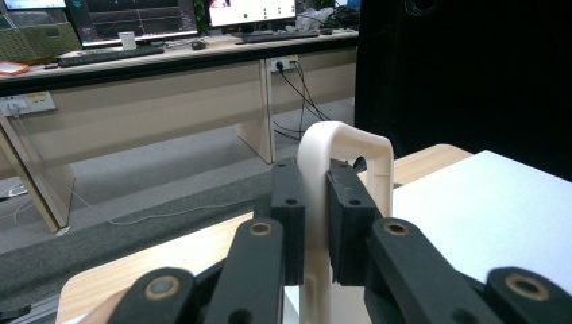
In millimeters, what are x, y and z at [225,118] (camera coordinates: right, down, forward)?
(-276, -203, 1385)

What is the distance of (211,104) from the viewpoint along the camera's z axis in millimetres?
1315

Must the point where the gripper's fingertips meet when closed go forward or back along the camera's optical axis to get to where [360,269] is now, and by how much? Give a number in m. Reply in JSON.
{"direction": "back", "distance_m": 0.033}

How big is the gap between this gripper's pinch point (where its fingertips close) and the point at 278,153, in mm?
1568

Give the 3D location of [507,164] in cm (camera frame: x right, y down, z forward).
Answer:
(44.8, 0.6, 58.0)

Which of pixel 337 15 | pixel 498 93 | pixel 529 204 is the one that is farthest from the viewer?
pixel 337 15

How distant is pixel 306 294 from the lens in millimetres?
96

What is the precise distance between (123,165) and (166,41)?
2.301ft

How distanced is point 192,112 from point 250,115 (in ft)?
0.957

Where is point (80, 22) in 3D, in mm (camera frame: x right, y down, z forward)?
(-875, -595, 1241)

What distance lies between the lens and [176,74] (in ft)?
3.866

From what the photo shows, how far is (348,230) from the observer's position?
0.077 m

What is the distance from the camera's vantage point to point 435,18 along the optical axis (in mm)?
1035

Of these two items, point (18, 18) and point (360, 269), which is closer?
point (360, 269)

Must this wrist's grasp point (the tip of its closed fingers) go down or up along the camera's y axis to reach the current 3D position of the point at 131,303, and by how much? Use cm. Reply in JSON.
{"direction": "down", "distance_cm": 1.9}

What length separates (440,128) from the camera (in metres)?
1.106

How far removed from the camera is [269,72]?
1389 millimetres

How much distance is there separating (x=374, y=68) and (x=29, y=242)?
1541 millimetres

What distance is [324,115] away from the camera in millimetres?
1776

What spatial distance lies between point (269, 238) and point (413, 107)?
4.170ft

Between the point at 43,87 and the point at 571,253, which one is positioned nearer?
the point at 571,253

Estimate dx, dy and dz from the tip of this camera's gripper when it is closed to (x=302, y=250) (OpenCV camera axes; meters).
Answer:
(-0.005, 0.018, -0.031)

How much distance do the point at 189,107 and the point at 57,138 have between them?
491 mm

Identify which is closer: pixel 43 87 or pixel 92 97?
pixel 43 87

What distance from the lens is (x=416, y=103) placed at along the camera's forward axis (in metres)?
1.182

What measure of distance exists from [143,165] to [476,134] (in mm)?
1543

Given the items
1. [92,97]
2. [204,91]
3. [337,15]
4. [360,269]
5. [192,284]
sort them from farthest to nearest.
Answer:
[337,15], [204,91], [92,97], [360,269], [192,284]
